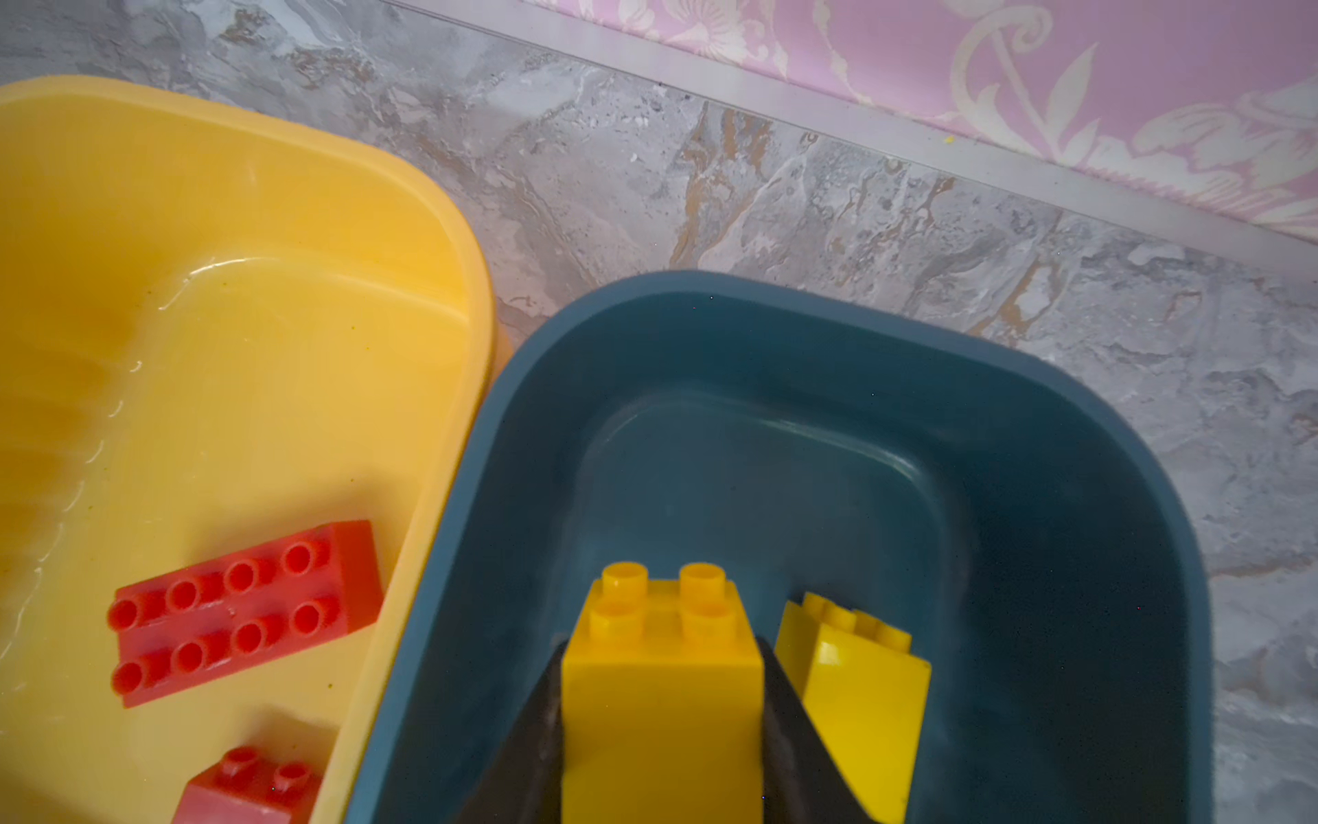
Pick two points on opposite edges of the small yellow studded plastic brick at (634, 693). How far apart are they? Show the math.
Physical size ~ 3.2 cm
Edges: (561, 693), (763, 693)
Size in pixels = 763 - 561 = 202 px
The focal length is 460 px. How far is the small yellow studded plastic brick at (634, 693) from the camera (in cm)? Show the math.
Distance = focal length * physical size / size in pixels = 460 * 3.2 / 202 = 7.3 cm
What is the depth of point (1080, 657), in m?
0.117
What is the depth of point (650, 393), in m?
0.162
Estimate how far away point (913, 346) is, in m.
0.110
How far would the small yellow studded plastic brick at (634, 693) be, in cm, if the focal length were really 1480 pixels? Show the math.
Distance = focal length * physical size / size in pixels = 1480 * 3.2 / 202 = 23.4 cm
